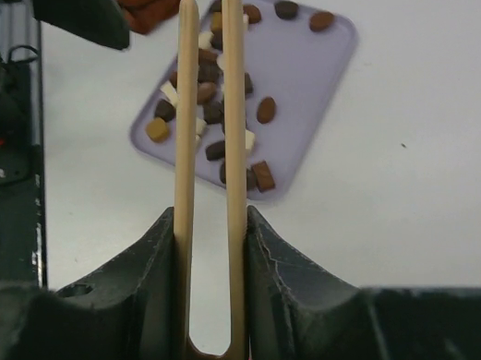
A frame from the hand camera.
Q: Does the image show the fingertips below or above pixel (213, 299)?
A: above
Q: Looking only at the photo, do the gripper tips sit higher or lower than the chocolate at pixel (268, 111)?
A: lower
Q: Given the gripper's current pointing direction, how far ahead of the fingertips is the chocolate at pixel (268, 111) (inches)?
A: around 11.9 in
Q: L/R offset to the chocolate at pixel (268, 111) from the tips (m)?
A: right: 0.070 m
